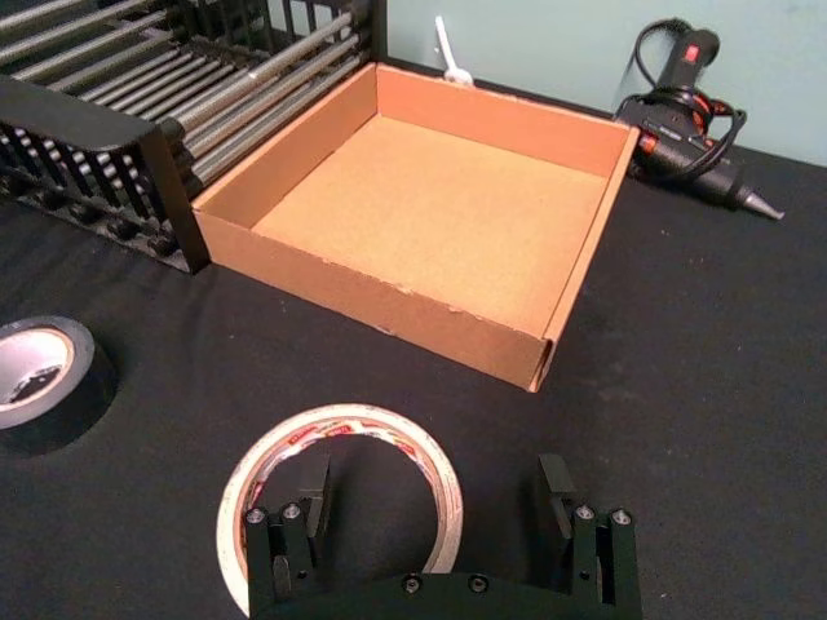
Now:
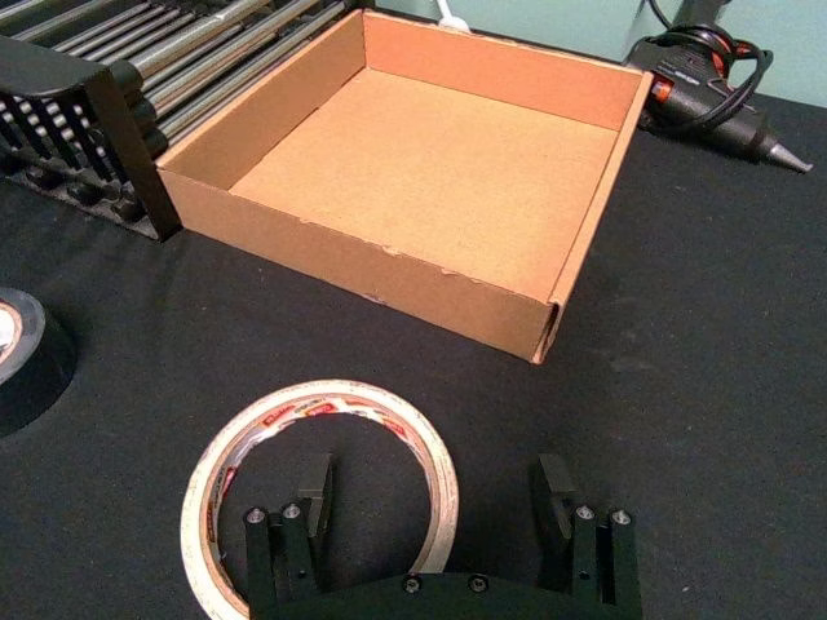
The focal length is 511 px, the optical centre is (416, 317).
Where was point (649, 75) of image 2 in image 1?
[635, 131]
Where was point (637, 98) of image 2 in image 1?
[625, 151]
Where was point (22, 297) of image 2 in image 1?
[73, 326]
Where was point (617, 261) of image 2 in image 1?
[606, 299]
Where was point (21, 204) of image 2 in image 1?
[63, 238]
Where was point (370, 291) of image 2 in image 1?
[383, 324]
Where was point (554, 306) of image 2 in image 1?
[548, 342]
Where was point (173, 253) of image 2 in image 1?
[203, 286]
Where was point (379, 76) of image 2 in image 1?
[389, 123]
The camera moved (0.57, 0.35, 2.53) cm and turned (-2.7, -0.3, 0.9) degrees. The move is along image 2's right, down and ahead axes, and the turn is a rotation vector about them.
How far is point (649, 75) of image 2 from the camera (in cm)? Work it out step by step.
Same point in image 1: (635, 131)
Lens distortion: small
With the camera's turn undone = (635, 131) rotated by (2.7, 0.3, -0.9) degrees = (639, 99)
Shift in y = 99 - 75 = 24 px
Pixels from centre = 99 - 317 = -218 px
Depth = (focal length * move down - pixels from centre * move ahead) / shift = (511 * 0.35 - (-218) * 2.53) / 24 = (178.85 - (-551.54)) / 24 = 730.39 / 24 = 30.4 cm
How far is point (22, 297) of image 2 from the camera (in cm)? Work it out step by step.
Same point in image 1: (73, 326)
Lens distortion: small
With the camera's turn undone = (73, 326) rotated by (2.7, 0.3, -0.9) degrees = (77, 307)
Shift in x = 77 - 22 = 55 px
Pixels from centre = 77 - 416 = -339 px
Depth = (focal length * move right - pixels from centre * move ahead) / shift = (511 * 0.57 - (-339) * 2.53) / 55 = (291.27 - (-857.67)) / 55 = 1148.94 / 55 = 20.9 cm
